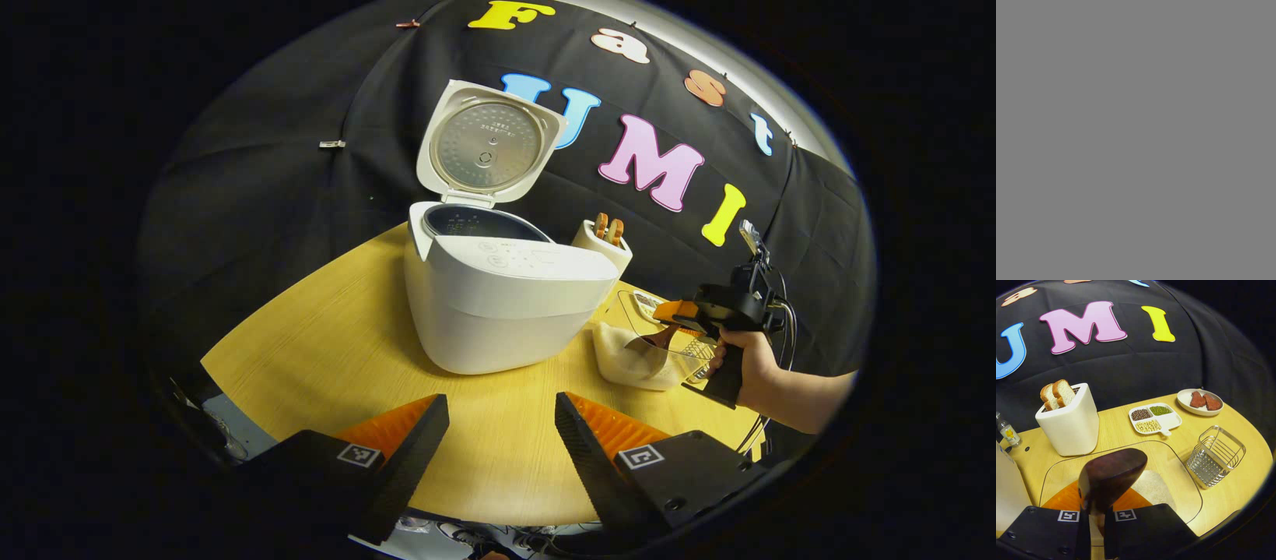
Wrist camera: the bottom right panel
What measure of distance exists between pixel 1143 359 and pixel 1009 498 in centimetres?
73.2

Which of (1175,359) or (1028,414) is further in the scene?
(1175,359)

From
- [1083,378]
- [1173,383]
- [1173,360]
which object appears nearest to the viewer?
[1083,378]

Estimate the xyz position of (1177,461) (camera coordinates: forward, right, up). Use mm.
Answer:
(263, 103, -103)

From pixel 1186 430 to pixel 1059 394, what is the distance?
0.359 metres

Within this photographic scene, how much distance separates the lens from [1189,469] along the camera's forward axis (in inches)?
9.24

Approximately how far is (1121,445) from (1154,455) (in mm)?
94

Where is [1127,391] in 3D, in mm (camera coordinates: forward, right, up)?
(613, -35, 160)

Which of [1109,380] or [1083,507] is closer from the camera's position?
[1083,507]

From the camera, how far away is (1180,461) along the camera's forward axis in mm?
262

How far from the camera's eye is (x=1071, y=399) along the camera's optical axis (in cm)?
29.2

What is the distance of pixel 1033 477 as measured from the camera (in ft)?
0.702

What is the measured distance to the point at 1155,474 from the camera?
0.726 ft

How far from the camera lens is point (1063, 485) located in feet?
0.693

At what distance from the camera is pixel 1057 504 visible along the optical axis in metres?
0.062

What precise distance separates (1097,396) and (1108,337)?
33.2cm

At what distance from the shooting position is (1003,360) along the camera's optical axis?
244 millimetres

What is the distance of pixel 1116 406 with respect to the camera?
2.064 feet

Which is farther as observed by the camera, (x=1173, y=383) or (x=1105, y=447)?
(x=1173, y=383)

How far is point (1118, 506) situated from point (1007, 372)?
678 millimetres

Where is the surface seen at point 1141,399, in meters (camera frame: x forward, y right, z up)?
(0.664, 0.032, 0.127)

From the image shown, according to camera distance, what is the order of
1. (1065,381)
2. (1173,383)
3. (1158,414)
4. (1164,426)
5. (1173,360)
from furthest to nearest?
(1173,383) → (1173,360) → (1158,414) → (1164,426) → (1065,381)

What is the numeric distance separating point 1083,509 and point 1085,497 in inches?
0.76
